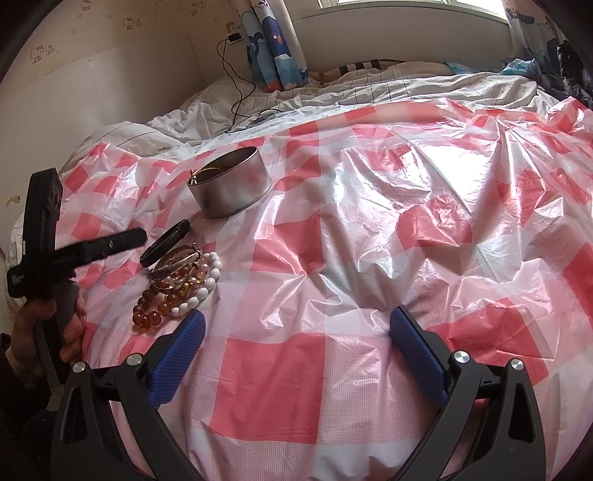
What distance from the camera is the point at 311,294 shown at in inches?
5.34

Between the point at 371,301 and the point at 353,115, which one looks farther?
the point at 353,115

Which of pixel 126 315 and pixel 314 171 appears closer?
pixel 126 315

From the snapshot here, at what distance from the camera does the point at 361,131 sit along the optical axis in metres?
0.308

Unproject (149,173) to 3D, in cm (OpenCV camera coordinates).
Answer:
(-33.0, -16.8, 41.0)

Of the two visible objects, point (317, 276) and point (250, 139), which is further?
point (250, 139)

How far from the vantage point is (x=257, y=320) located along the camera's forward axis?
4.94 inches

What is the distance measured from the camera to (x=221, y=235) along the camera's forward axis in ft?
0.714

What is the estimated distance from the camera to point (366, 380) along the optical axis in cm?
8.3

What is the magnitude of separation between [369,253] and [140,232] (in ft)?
0.635

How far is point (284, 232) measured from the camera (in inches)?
7.38

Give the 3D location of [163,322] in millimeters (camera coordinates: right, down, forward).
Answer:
(-103, 57, 148)

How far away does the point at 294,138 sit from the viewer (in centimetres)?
37.3

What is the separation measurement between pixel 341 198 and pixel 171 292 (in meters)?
0.156

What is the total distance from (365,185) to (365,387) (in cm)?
16.6

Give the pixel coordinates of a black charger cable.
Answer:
[244,94]

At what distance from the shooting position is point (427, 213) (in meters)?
0.150

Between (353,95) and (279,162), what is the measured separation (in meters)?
0.488
